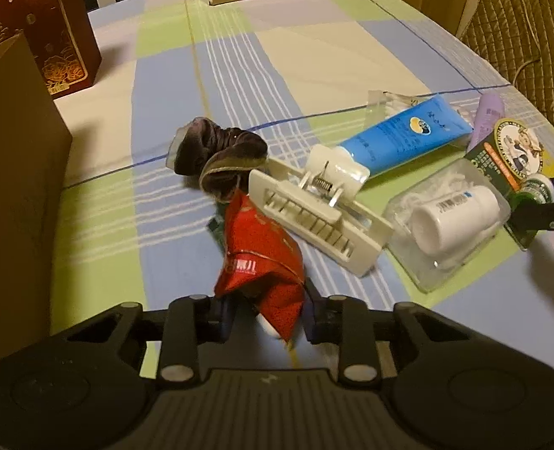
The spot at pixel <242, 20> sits 328 millimeters from the camera.
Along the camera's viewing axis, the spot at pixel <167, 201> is 195 millimeters out.
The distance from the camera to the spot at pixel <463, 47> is 321 millimeters.
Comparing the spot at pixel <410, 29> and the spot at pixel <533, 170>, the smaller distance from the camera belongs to the spot at pixel <533, 170>.
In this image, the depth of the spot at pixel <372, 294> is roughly 164 millimeters.
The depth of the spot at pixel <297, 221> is 172 millimeters.
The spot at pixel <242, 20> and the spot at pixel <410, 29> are 226 millimeters apart.
